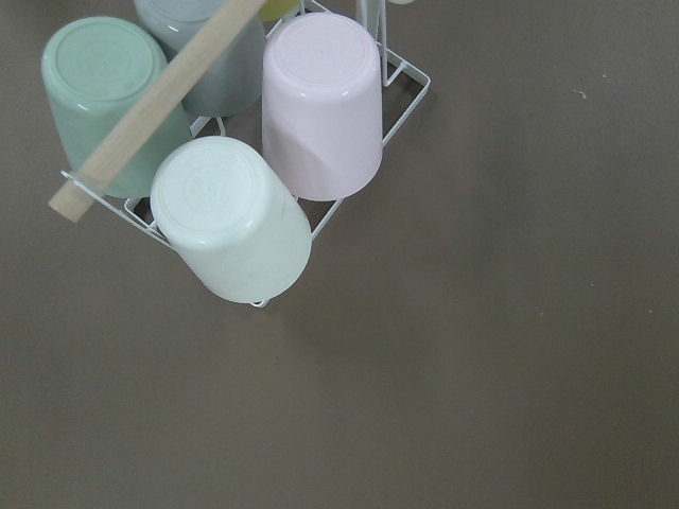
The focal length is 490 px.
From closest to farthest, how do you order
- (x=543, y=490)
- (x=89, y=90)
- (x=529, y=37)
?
1. (x=89, y=90)
2. (x=543, y=490)
3. (x=529, y=37)

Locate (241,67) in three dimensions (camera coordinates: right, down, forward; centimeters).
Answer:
(-5.6, -10.8, 28.1)

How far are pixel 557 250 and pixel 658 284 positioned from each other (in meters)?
0.081

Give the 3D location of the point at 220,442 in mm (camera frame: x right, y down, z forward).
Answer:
(-86, 133, 353)

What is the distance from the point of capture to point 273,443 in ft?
1.159

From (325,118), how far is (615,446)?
1.033ft

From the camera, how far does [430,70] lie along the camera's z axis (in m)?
0.407

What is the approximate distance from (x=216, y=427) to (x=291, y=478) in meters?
0.064

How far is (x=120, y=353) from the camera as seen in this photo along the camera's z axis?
1.189ft

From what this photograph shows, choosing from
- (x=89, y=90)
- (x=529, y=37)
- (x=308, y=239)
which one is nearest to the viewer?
(x=89, y=90)

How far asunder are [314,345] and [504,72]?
270 millimetres

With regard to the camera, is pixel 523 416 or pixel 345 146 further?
pixel 523 416

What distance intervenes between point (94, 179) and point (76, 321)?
201mm

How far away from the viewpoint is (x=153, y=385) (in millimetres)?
359

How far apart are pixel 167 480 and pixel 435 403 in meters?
0.199

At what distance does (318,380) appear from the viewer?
1.187ft

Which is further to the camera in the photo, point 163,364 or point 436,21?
point 436,21

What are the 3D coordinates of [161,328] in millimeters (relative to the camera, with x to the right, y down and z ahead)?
(-132, 53, 366)

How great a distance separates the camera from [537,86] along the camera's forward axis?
0.406m

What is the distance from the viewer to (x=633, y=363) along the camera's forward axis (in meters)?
0.368

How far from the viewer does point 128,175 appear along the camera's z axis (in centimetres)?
27.6

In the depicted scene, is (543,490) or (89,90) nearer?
(89,90)

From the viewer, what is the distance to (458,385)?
1.190 ft
